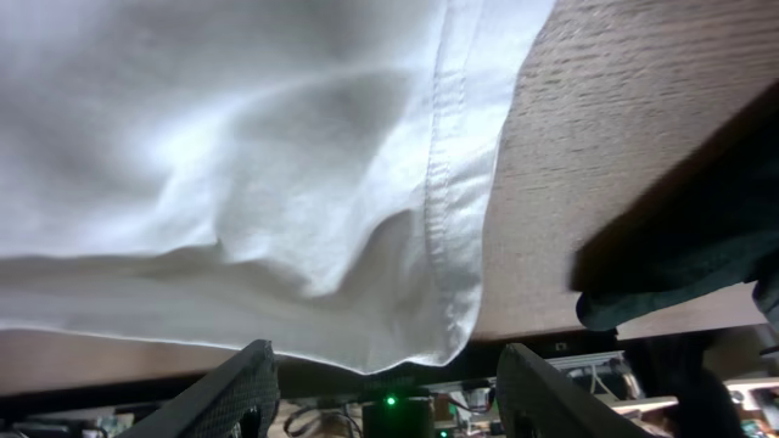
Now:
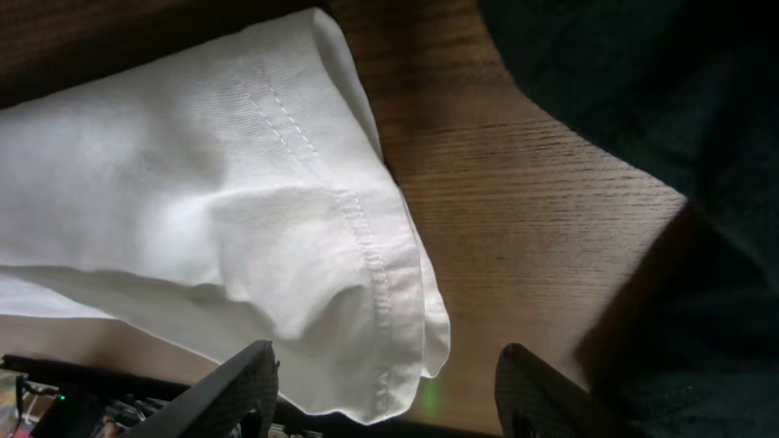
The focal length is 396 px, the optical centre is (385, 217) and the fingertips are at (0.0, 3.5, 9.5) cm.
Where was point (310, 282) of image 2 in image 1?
[361, 215]
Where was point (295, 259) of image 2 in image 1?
[358, 185]
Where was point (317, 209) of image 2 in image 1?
[406, 106]
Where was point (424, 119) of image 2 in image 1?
out of view
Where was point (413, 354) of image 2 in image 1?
[471, 277]
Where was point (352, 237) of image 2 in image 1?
[427, 144]
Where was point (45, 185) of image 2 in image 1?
out of view
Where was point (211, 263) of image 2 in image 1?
[203, 214]
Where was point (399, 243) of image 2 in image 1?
[480, 146]
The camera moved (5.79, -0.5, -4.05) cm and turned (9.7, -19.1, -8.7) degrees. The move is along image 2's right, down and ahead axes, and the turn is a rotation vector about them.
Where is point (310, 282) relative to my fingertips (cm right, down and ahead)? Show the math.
Same point in image 1: (361, 215)
Lens distortion: small
Without the rotation = (361, 215) rotated by (-9.7, 19.1, 8.7) degrees = (491, 291)
Parallax in x = 491 - 310 = 181 px
Pixels from centre = 491 - 385 = 106 px
Depth = (focal length × move right - pixels from centre × move ahead) / parallax = (396 × 5.79 - 106 × (-4.05)) / 181 = (2292.84 - (-429.3)) / 181 = 2722.14 / 181 = 15.0 cm
Right of the camera = (x - centre x) × depth / focal length = (310 - 385) × 15.0 / 396 = -2.8 cm
Down from the camera = (y - centre y) × depth / focal length = (282 - 217) × 15.0 / 396 = 2.5 cm
From the fingertips = (right, down, depth) - fingertips = (-2.8, 2.5, 15.0) - (0.0, 3.5, 9.5) = (-2.8, -1.0, 5.5) cm
Would closing now pinch that exact spot? no
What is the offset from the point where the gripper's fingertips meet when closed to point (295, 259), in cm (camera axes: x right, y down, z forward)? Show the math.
Same point in image 1: (358, 185)
Lens distortion: small
Without the rotation = (358, 185) rotated by (-9.7, 19.1, 8.7) degrees = (493, 259)
Parallax in x = 493 - 295 = 198 px
Pixels from centre = 493 - 385 = 108 px
Depth = (focal length × move right - pixels from centre × move ahead) / parallax = (396 × 5.79 - 108 × (-4.05)) / 198 = (2292.84 - (-437.4)) / 198 = 2730.24 / 198 = 13.8 cm
Right of the camera = (x - centre x) × depth / focal length = (295 - 385) × 13.8 / 396 = -3.1 cm
Down from the camera = (y - centre y) × depth / focal length = (259 - 217) × 13.8 / 396 = 1.5 cm
From the fingertips = (right, down, depth) - fingertips = (-3.1, 1.5, 13.8) - (0.0, 3.5, 9.5) = (-3.1, -2.0, 4.3) cm
Would closing now pinch that exact spot? no
